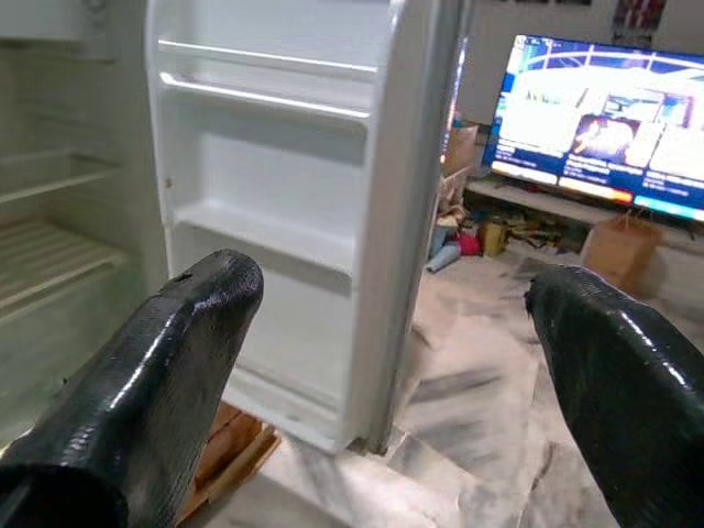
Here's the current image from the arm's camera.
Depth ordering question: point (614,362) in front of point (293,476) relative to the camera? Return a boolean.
True
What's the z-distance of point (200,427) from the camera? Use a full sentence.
Seen from the camera, point (200,427) lies at a depth of 74 mm.
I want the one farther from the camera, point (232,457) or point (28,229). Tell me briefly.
For point (232,457) versus point (28,229), the deeper object is point (232,457).
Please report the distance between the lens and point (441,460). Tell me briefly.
The distance between the lens and point (441,460) is 1110 mm.
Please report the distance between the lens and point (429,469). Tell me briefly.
Looking through the camera, point (429,469) is about 1084 mm away.
